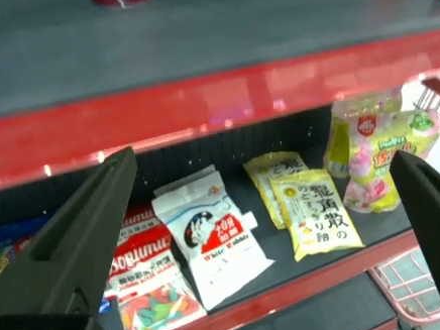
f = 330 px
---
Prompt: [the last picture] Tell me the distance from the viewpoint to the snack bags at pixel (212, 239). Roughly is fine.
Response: 571 millimetres.

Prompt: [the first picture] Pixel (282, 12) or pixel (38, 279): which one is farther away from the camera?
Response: Pixel (282, 12).

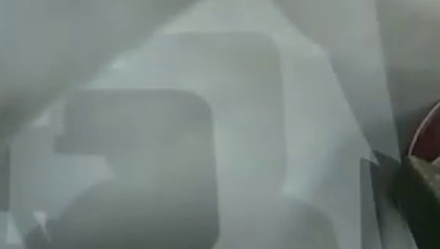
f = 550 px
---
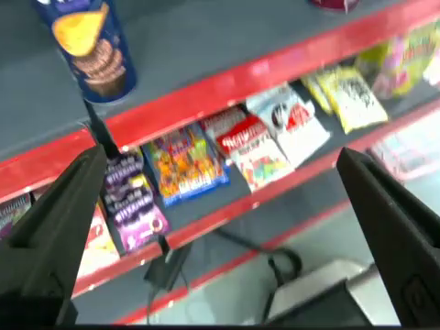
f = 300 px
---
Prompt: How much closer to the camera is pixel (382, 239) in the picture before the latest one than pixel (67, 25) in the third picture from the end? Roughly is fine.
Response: 175 millimetres.

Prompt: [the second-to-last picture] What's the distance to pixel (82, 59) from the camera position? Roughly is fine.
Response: 161 millimetres.

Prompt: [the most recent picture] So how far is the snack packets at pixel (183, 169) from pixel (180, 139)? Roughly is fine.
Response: 84 millimetres.

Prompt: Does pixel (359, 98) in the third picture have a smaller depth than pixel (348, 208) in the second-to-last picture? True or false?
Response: False.

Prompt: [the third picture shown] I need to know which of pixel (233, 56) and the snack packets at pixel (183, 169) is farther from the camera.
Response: The snack packets at pixel (183, 169).

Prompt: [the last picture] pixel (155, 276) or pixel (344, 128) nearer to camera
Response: Pixel (344, 128).

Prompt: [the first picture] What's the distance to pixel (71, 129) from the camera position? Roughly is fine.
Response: 220 millimetres.

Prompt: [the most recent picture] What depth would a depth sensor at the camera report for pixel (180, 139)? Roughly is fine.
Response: 737 millimetres.

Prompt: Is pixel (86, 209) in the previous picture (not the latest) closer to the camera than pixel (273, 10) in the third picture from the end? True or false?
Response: True.

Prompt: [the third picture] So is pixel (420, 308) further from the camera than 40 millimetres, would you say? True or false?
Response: True.

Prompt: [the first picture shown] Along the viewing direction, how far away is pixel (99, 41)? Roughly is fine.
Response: 286 millimetres.

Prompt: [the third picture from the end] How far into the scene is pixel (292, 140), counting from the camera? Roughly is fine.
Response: 759 millimetres.

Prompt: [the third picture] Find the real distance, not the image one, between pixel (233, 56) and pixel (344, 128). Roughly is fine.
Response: 554 millimetres.

